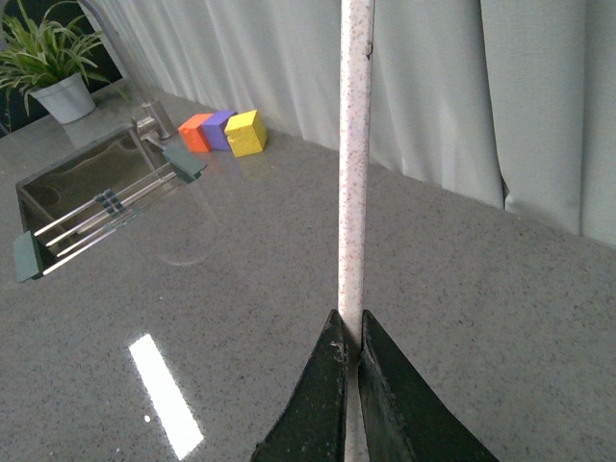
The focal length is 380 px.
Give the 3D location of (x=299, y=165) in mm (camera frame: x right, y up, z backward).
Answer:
(-15, 123, -671)

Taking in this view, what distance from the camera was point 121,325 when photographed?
1.622 ft

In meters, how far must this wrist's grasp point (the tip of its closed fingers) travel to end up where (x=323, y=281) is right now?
0.35

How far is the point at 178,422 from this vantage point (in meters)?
0.36

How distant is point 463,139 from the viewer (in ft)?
1.45

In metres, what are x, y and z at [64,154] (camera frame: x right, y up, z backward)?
(-0.689, 0.230, -1.075)

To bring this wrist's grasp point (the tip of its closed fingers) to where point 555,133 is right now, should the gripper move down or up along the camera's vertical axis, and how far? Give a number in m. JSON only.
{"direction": "up", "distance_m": 0.114}

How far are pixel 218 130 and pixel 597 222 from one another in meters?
0.64

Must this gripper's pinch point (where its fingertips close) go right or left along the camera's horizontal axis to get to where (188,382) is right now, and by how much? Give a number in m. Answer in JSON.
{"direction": "left", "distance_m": 0.133}

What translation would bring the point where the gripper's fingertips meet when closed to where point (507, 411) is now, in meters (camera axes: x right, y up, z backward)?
(0.146, -0.114, -0.193)

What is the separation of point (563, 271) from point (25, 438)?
57.6 centimetres

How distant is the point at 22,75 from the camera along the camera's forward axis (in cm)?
119.6

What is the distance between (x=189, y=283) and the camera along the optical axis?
520mm

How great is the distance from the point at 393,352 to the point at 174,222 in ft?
2.04

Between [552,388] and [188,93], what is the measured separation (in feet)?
3.60

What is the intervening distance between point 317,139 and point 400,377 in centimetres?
66.0

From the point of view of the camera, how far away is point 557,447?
0.27 meters

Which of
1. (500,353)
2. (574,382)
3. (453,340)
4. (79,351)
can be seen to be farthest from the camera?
(79,351)

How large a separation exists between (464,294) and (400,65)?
275mm

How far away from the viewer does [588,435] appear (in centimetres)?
26.8

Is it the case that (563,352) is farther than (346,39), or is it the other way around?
(563,352)

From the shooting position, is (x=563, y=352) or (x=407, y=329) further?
(x=407, y=329)

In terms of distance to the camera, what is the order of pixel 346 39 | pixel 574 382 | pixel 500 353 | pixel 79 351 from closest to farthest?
pixel 346 39 → pixel 574 382 → pixel 500 353 → pixel 79 351

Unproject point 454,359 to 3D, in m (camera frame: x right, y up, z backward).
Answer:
(0.129, -0.110, -0.337)

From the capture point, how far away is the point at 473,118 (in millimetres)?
408

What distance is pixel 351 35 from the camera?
7.8 centimetres

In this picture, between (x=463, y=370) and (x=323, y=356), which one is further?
(x=463, y=370)
